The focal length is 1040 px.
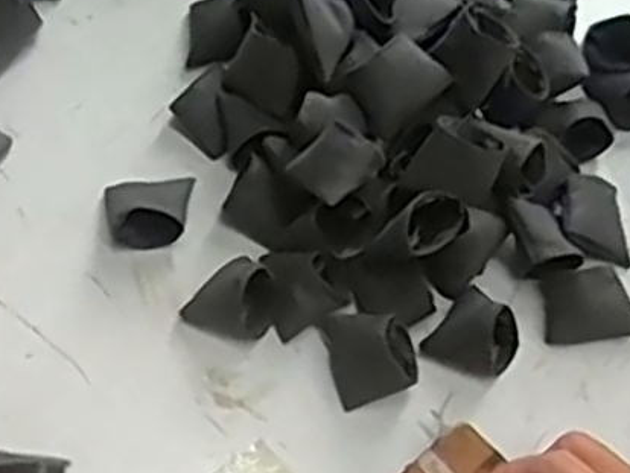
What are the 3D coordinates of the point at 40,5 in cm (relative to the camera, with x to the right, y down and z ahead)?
(-15.4, -12.9, 58.2)

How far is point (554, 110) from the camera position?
55.0cm

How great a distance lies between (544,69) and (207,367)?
23.5cm

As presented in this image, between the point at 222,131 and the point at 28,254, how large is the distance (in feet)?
0.378

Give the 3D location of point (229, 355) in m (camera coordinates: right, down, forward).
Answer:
(-0.040, 0.055, 0.481)

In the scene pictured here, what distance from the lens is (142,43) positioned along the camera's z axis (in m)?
0.572

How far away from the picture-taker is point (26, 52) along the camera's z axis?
566 millimetres

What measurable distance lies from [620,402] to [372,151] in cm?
16.3

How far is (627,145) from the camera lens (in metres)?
0.555

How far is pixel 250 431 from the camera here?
0.461m

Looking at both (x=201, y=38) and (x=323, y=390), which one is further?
(x=201, y=38)

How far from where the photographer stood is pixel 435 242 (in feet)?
1.562

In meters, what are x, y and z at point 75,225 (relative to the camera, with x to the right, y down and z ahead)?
(-0.119, -0.005, 0.510)

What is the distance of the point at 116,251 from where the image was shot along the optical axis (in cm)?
50.5

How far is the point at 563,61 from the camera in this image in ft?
1.797

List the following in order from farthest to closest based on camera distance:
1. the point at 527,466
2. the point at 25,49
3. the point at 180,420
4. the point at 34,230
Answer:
the point at 25,49 > the point at 34,230 > the point at 180,420 > the point at 527,466

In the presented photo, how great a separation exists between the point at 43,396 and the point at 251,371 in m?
0.096

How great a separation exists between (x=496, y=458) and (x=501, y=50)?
0.621 feet

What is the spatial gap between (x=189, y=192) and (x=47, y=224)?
0.072 meters

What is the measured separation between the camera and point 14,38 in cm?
56.8

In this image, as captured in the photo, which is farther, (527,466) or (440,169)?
(440,169)

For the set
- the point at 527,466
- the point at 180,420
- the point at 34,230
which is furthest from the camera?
the point at 34,230

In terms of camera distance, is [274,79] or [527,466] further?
[274,79]
